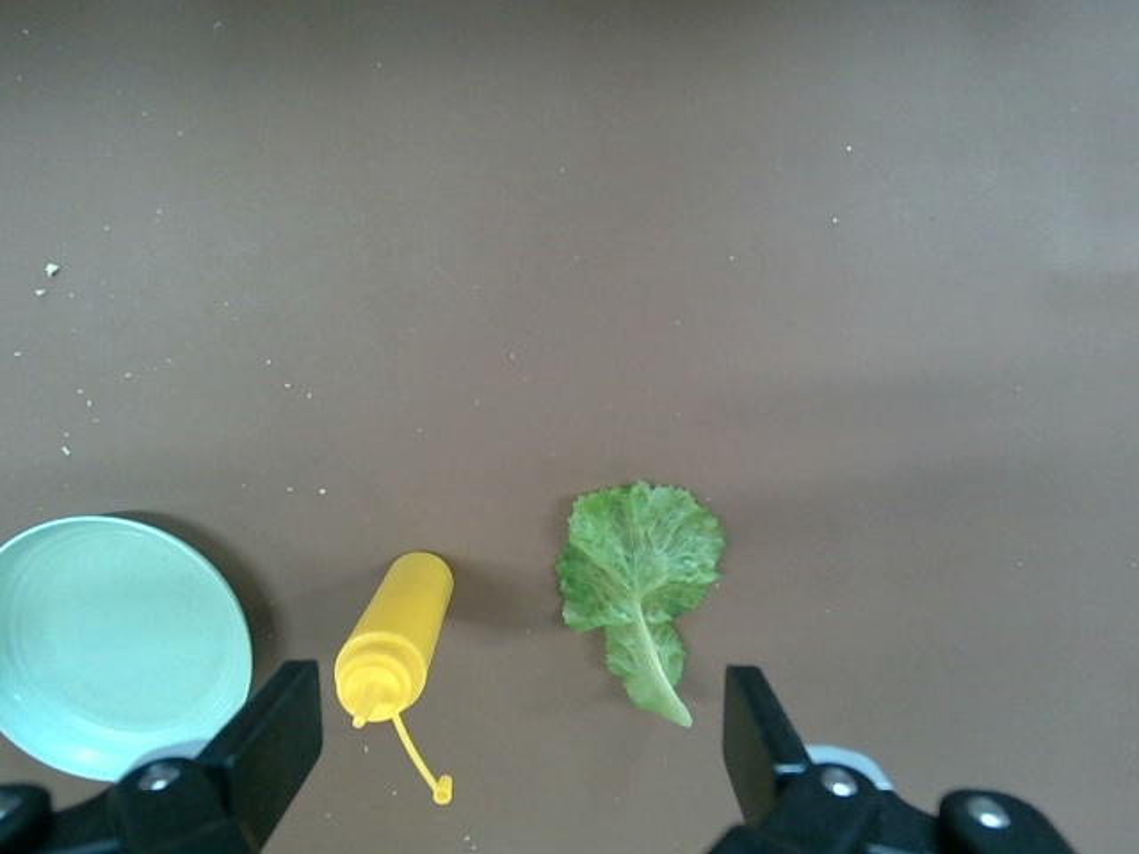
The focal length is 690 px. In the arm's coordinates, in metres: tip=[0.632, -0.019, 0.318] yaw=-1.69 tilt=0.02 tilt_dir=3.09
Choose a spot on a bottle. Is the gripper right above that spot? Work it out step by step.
Bottle: pixel (388, 648)
Going straight down, the gripper lands at: (553, 452)
Offset right in the picture ≈ -0.083 m
Offset up in the picture ≈ -0.077 m
Picture right, in the arm's axes = (cos(yaw), sin(yaw)) = (cos(-1.69), sin(-1.69)) = (-0.119, -0.993)
Picture up, in the arm's axes = (-sin(yaw), cos(yaw)) = (0.993, -0.119)
Move = offset right × picture right + offset up × picture up = -0.083 × (-0.119, -0.993) + (-0.077) × (0.993, -0.119) = (-0.067, 0.092) m
New position = tip + move = (0.632, -0.019) + (-0.067, 0.092) = (0.565, 0.073) m
Distance to move = √((-0.067)² + 0.092²) = 0.114 m
Lined up (within 0.02 m)? 0.114 ≥ 0.02, so no
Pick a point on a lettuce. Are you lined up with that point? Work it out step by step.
Lettuce: pixel (643, 550)
Going straight down, the gripper lands at: (553, 452)
Offset right in the picture ≈ 0.061 m
Offset up in the picture ≈ -0.067 m
Picture right, in the arm's axes = (cos(yaw), sin(yaw)) = (cos(-1.69), sin(-1.69)) = (-0.119, -0.993)
Picture up, in the arm's axes = (-sin(yaw), cos(yaw)) = (0.993, -0.119)
Move = offset right × picture right + offset up × picture up = 0.061 × (-0.119, -0.993) + (-0.067) × (0.993, -0.119) = (-0.074, -0.053) m
New position = tip + move = (0.632, -0.019) + (-0.074, -0.053) = (0.558, -0.072) m
Distance to move = √((-0.074)² + (-0.053)²) = 0.091 m
Lined up (within 0.02 m)? 0.091 ≥ 0.02, so no
